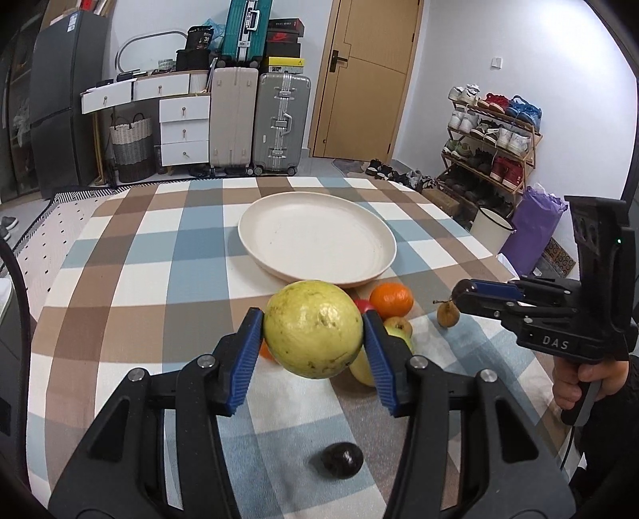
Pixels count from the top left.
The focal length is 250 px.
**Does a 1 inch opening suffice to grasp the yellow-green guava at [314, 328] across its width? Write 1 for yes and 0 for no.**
0

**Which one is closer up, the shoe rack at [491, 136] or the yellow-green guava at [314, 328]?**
the yellow-green guava

